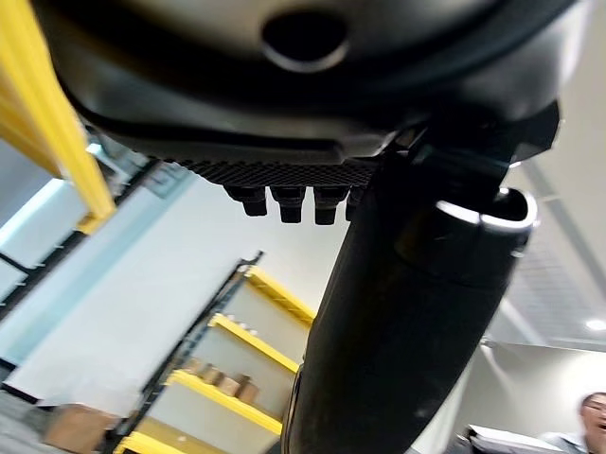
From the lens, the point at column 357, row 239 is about 6.8 cm away.
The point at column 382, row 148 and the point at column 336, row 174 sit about 1.9 cm from each other.
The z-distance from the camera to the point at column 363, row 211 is 6.6 cm.
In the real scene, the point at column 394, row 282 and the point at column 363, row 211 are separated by 1.7 cm, point to point.
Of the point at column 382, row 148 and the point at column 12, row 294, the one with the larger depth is the point at column 12, row 294.
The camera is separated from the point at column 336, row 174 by 7.7 cm.
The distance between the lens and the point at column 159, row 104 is 5.2 cm.
